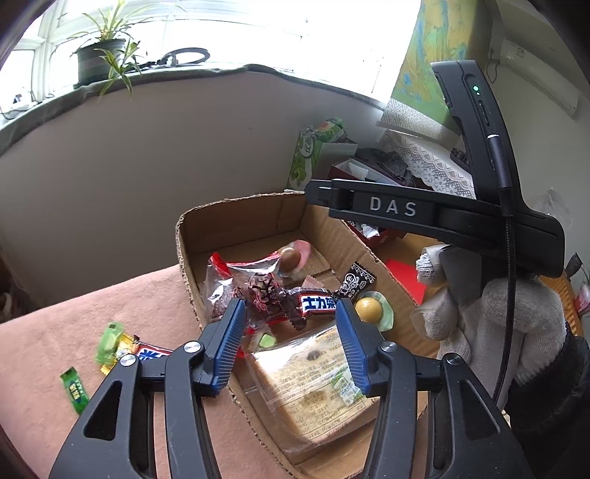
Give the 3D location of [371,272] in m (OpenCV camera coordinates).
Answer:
(0.085, 0.029, 0.227)

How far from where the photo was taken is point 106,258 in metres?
0.562

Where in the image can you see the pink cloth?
(73, 332)

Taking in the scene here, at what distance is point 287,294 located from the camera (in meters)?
0.194

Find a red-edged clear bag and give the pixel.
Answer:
(236, 280)

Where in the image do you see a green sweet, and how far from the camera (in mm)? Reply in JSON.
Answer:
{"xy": [108, 339], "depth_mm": 147}

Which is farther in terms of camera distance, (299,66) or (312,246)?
(299,66)

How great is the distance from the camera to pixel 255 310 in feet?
0.631

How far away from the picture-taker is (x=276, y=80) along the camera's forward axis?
0.533 m

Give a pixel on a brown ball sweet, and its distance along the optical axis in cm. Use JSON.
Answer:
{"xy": [289, 258], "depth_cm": 25.0}

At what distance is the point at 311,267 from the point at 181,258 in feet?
0.501

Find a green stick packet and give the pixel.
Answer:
(75, 391)

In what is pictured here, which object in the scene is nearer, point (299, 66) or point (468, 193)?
point (468, 193)

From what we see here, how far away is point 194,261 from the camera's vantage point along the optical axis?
23.9cm

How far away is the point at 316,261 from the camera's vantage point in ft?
0.914

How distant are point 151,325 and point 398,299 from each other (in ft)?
0.800

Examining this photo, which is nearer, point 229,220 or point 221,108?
point 229,220

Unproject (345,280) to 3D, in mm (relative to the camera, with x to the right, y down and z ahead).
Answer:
(57, 37, 232)

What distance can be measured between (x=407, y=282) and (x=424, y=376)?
0.595m

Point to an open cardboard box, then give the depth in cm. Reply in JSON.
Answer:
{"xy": [236, 221], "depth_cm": 25.0}

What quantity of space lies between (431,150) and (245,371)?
1.158 m

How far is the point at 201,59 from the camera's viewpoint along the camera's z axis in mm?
763

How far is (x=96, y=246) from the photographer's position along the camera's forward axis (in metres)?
0.512
